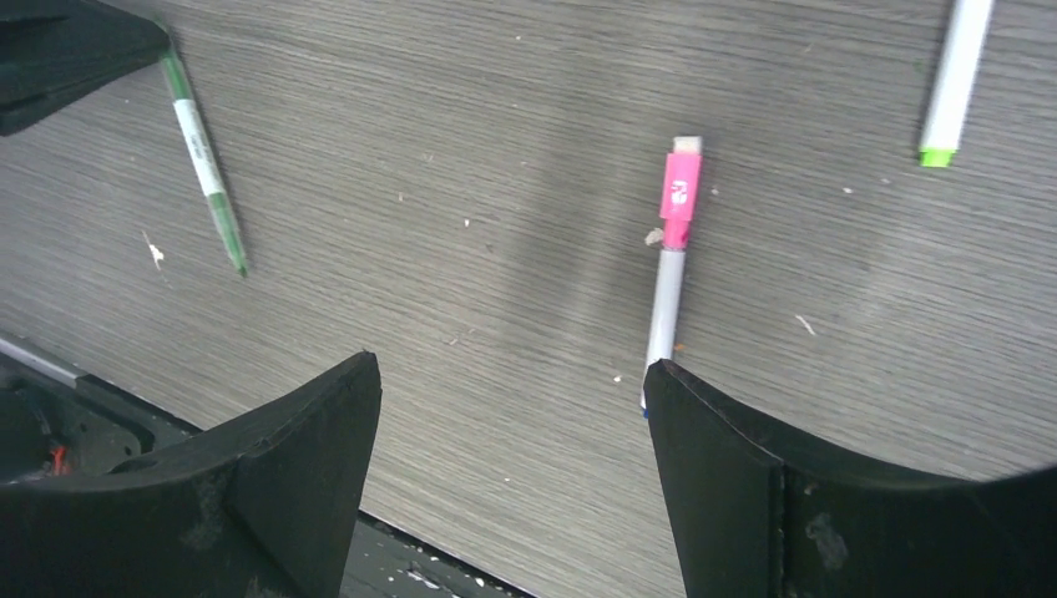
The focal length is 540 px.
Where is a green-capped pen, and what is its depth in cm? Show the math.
Location: (196, 137)
Endpoints: (166, 52), (243, 276)
Apparent size = √((243 - 166)² + (276 - 52)²) = 237 px
Physical size ≈ 11.8 cm
Distance = focal length · physical size / apparent size = 540 · 11.8 / 237 = 26.9 cm
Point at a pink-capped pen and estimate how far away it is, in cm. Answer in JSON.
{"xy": [684, 158], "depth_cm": 19.3}
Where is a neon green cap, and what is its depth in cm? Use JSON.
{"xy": [937, 158], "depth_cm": 17.4}
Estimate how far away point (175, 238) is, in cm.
30.0
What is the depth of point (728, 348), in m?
0.215
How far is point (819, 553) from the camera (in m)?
0.064
